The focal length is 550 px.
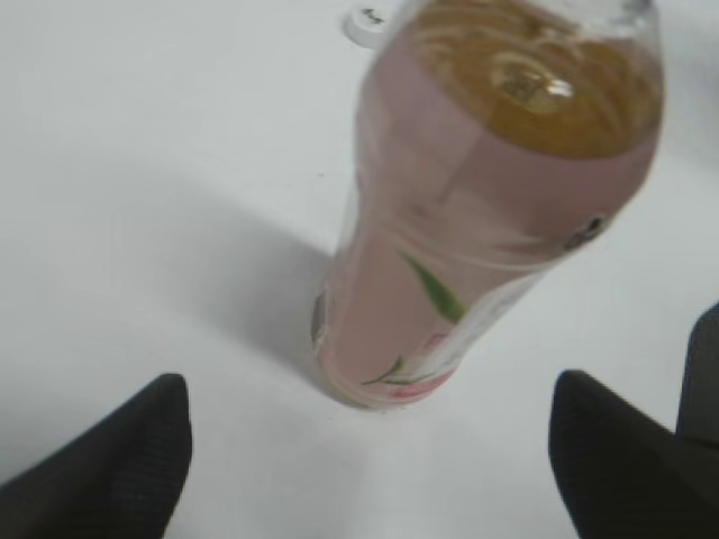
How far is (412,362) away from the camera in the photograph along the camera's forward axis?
0.601 feet

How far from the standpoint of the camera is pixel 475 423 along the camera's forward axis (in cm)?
24.9

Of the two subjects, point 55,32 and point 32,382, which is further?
point 55,32

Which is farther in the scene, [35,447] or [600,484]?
[35,447]

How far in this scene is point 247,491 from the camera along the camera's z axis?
221mm

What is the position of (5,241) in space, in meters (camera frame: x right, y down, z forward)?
(-0.164, -0.004, 0.258)

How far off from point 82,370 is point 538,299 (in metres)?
0.216

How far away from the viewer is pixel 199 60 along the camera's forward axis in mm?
333

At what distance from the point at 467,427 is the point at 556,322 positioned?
0.243 feet

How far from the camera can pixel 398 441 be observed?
240mm

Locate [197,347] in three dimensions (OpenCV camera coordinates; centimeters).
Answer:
(-7.2, 4.3, 24.7)

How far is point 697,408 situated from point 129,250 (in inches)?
11.01

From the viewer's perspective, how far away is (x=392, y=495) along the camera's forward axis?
0.749ft

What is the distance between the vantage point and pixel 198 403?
235 millimetres

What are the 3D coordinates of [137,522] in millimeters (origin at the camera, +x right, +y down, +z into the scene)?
(-35, 43, 88)

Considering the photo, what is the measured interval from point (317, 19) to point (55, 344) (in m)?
0.253

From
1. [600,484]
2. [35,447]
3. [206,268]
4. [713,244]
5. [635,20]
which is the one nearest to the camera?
[600,484]

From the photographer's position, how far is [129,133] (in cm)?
29.9

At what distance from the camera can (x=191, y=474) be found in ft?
0.725

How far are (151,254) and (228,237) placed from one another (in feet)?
0.121

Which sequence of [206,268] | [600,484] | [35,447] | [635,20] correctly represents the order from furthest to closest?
[635,20]
[206,268]
[35,447]
[600,484]

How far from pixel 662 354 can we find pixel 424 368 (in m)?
0.158

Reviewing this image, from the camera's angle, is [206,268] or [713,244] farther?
[713,244]
